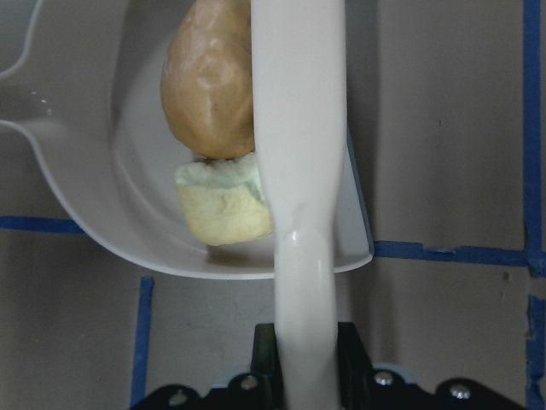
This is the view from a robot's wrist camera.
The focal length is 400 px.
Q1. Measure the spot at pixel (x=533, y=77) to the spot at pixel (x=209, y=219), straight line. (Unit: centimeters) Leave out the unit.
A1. 21.7

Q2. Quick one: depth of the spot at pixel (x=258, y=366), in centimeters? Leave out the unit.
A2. 12.4

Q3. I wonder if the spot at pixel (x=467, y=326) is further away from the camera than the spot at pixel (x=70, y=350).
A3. No.

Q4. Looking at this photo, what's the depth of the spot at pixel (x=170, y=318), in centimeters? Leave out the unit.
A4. 27.0

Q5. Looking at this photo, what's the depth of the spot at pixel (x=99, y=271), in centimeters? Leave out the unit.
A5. 28.2

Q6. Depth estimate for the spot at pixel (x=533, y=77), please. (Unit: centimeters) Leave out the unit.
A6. 24.5

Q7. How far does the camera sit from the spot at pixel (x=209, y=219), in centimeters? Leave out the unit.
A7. 22.1

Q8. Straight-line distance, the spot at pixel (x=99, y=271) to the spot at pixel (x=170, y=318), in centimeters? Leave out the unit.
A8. 6.3

